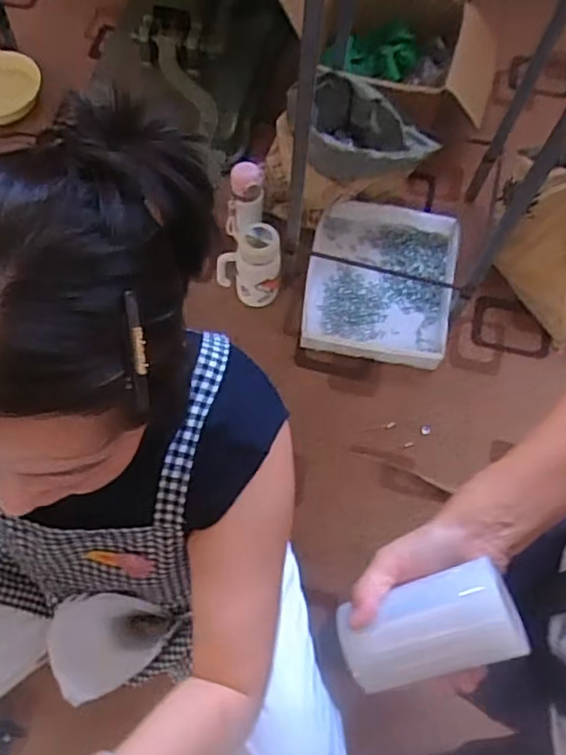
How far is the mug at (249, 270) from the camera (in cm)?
143.1
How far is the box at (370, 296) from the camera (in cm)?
144.4
